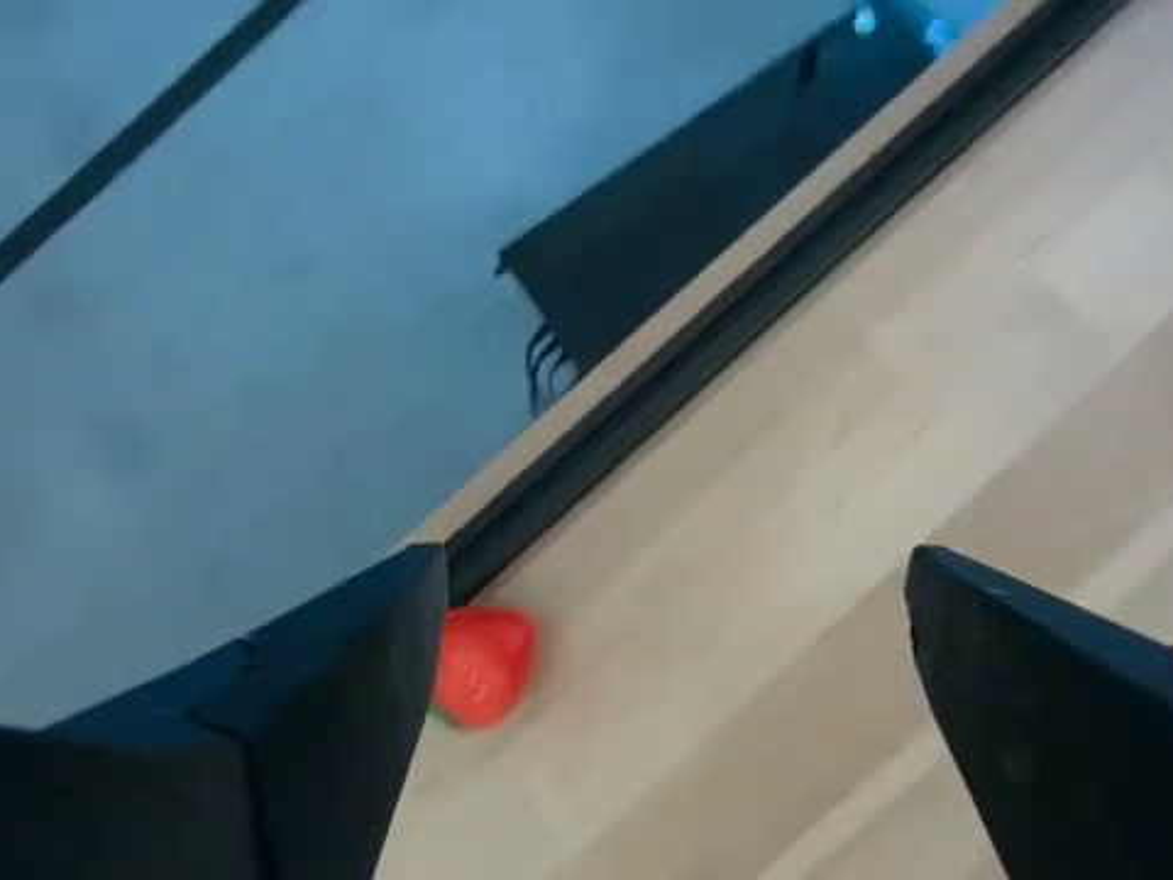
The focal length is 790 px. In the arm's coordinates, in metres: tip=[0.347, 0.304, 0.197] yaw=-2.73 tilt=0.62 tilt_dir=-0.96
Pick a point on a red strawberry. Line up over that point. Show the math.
Red strawberry: pixel (492, 634)
Where the gripper would land: (693, 634)
Error right in the picture ≈ -0.070 m
Error up in the picture ≈ -0.001 m
Picture right, in the arm's axes = (cos(yaw), sin(yaw)) = (cos(-2.73), sin(-2.73)) = (-0.916, -0.400)
Picture up, in the arm's axes = (-sin(yaw), cos(yaw)) = (0.400, -0.916)
Move = error right × picture right + error up × picture up = -0.070 × (-0.916, -0.400) + (-0.001) × (0.400, -0.916) = (0.064, 0.029) m
Goal = tip + move = (0.347, 0.304) + (0.064, 0.029) = (0.411, 0.333) m
Distance to move = √(0.064² + 0.029²) = 0.070 m
Lined up to begin with (within 0.02 m)? 0.070 ≥ 0.02, so no
